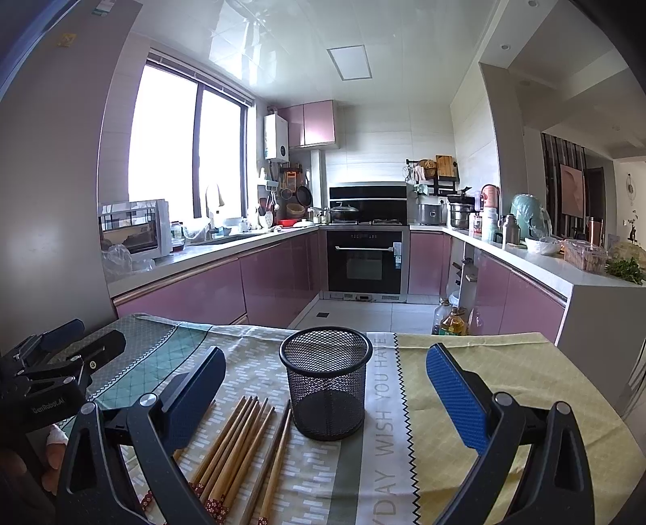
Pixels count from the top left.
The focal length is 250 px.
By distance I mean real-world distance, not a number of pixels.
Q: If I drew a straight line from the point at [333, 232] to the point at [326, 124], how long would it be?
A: About 127.5 cm.
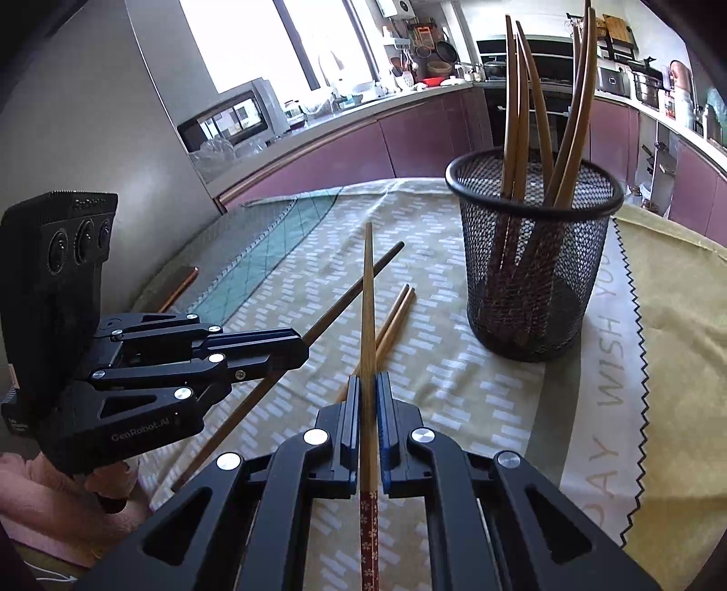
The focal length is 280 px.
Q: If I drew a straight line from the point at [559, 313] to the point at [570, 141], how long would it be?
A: About 9.0 cm.
